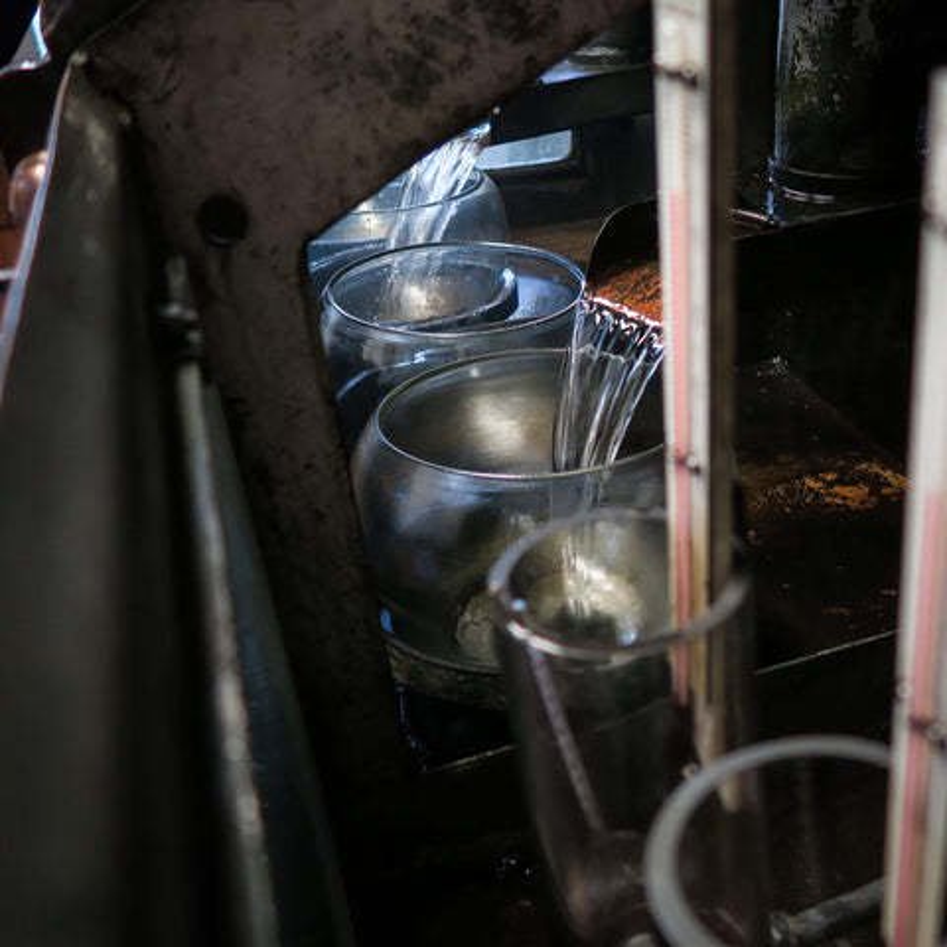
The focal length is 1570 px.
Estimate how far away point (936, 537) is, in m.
0.42
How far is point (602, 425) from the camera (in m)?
0.86
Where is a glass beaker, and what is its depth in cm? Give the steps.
Position in the image: (474, 504)
Edge pixels: (399, 677), (553, 350)
Apparent size = √((553 - 399)² + (677 - 350)²) = 361 px
True size ≈ 18.7 cm
Distance from the camera = focal length · true size / apparent size = 1570 · 18.7 / 361 = 81.3 cm
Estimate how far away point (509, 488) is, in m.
0.77
